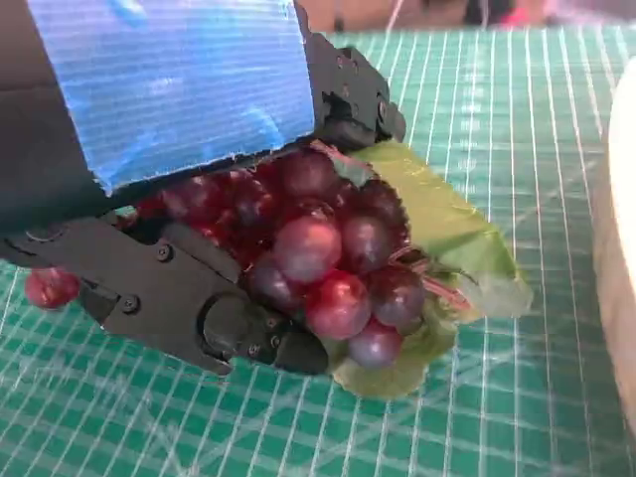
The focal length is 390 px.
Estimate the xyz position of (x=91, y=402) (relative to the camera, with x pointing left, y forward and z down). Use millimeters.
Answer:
(85, 146, 61)

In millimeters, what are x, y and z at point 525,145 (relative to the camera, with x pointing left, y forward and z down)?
(-101, 187, -46)

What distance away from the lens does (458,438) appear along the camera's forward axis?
0.117 m

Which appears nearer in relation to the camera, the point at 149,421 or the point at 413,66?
the point at 149,421

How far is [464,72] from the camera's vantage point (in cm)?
23.3

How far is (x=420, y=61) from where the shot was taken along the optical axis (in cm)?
24.9

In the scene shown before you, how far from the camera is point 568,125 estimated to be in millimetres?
191

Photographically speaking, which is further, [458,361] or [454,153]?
[454,153]

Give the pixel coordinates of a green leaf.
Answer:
[452,239]

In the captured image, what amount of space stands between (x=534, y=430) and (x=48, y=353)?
186mm

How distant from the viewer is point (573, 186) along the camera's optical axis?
16.8 cm

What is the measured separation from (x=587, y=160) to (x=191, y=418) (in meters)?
0.198

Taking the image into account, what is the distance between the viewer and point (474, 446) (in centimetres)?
11.5

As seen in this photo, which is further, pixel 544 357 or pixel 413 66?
pixel 413 66

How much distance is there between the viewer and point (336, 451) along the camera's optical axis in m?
0.120

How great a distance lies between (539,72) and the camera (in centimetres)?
22.2

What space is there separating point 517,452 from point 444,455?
2.1cm

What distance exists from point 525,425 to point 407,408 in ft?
0.113
